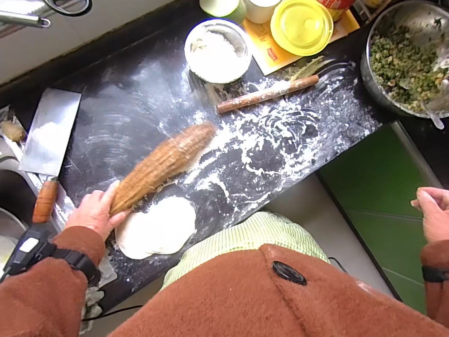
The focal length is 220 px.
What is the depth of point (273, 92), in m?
0.557
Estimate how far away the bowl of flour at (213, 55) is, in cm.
54.4
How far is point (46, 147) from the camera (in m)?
0.480
